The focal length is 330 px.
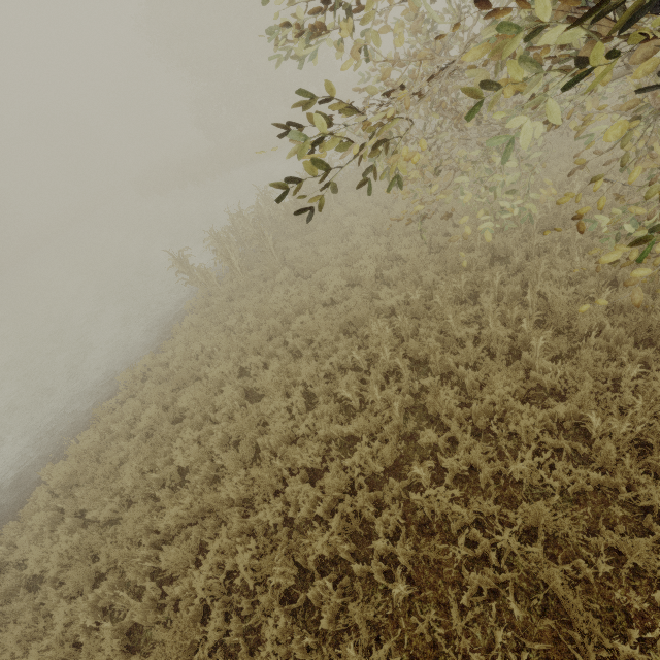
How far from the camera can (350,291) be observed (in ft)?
29.8

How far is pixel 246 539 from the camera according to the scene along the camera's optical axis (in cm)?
527

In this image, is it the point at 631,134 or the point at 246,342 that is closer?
the point at 631,134

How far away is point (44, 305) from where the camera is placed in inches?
870

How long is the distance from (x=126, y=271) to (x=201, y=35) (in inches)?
878

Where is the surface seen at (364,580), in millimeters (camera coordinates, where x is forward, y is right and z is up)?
(4535, 475, -3437)

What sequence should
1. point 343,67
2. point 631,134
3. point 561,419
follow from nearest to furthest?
point 631,134 → point 343,67 → point 561,419

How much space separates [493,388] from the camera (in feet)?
17.4

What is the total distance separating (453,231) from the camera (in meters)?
8.88

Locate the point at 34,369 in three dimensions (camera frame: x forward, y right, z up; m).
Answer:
(14.80, -13.25, -1.78)

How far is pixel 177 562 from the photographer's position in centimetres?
535

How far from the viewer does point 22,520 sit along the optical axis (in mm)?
7770

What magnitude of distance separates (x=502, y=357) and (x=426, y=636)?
3.95 meters

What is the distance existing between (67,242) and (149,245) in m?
21.9

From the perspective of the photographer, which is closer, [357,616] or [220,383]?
[357,616]

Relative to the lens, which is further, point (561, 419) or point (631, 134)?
point (561, 419)

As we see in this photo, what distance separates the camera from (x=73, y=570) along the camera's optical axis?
585 cm

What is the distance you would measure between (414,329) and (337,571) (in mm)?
4577

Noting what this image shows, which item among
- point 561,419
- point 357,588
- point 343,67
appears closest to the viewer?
point 343,67

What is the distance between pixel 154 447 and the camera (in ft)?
24.4

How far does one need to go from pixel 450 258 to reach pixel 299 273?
197 inches
